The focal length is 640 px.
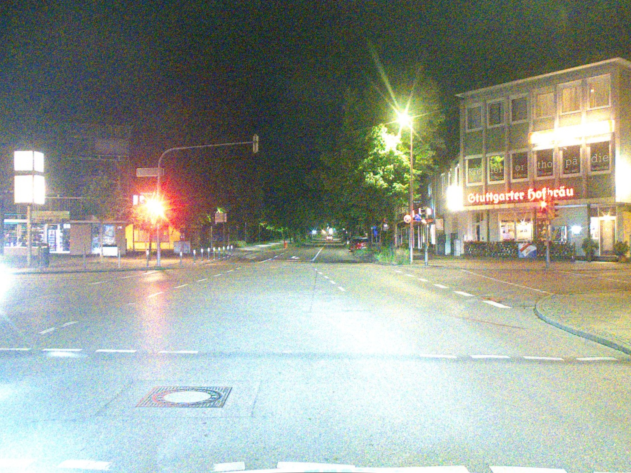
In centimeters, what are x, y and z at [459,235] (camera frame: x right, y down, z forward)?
(1102, -8, 4868)

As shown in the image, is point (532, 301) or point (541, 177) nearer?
point (532, 301)

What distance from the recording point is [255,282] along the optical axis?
2155 cm

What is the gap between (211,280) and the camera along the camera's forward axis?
22.1 meters

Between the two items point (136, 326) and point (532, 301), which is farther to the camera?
point (532, 301)

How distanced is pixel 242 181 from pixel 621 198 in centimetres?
3809

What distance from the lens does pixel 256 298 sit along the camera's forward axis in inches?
618

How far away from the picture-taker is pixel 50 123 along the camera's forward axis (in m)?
52.1

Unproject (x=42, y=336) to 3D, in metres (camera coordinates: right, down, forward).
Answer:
(-4.06, 1.41, 9.49)

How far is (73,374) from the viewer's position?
702cm

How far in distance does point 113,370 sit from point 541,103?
34.8 metres

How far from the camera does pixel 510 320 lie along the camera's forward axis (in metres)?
11.9

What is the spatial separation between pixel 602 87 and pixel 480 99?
750 centimetres

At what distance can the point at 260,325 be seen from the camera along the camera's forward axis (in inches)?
430

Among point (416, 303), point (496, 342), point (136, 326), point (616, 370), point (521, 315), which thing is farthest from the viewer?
point (416, 303)

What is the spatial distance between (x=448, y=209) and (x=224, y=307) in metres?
36.2

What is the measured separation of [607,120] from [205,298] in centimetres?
2626

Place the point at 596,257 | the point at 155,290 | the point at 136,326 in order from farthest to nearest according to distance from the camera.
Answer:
the point at 596,257 > the point at 155,290 > the point at 136,326

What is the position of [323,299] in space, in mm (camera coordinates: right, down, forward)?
(210, 1491, 15835)

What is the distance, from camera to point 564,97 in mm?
35918

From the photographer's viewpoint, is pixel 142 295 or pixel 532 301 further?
pixel 142 295

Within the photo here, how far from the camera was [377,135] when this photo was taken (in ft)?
124

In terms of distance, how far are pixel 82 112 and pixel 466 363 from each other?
2183 inches
